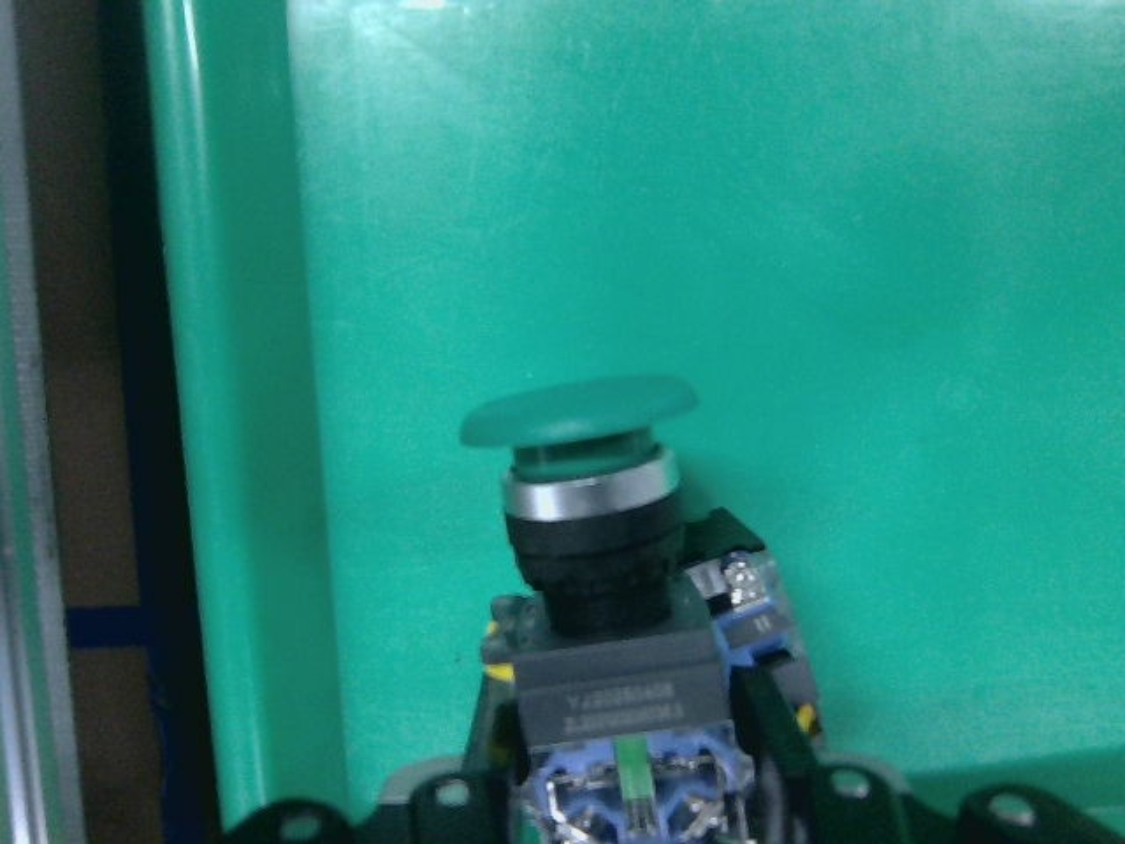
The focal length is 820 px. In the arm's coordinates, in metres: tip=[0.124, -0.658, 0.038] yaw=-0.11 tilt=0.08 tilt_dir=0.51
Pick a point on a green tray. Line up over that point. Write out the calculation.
Green tray: pixel (834, 211)
Going straight down, the gripper lands at: (626, 716)
Error right in the image ≈ 0.054 m
Error up in the image ≈ 0.104 m
Image right, in the arm's axes = (cos(yaw), sin(yaw)) = (cos(-0.11), sin(-0.11)) = (0.994, -0.110)
Image up, in the arm's axes = (-sin(yaw), cos(yaw)) = (0.110, 0.994)
Move = error right · image right + error up · image up = 0.054 · (0.994, -0.110) + 0.104 · (0.110, 0.994) = (0.065, 0.097) m
New position = tip + move = (0.124, -0.658) + (0.065, 0.097) = (0.189, -0.561) m
Distance to move = √(0.065² + 0.097²) = 0.117 m
Lined up before the move (within 0.02 m)? 0.117 ≥ 0.02, so no
